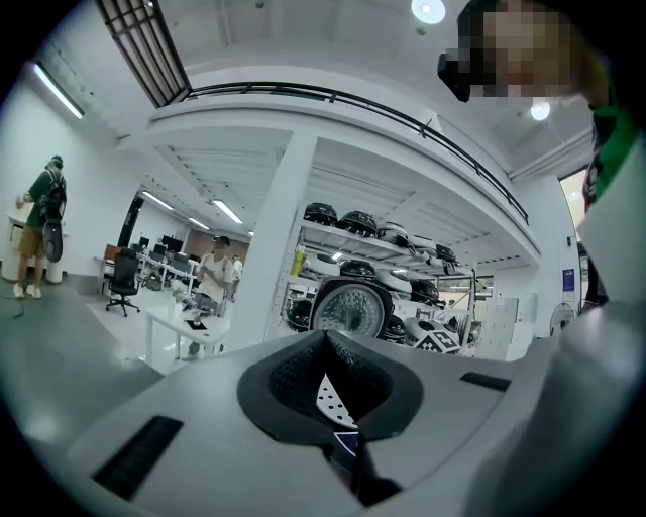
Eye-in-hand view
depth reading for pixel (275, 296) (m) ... 1.01
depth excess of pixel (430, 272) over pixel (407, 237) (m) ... 0.55
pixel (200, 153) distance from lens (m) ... 1.77
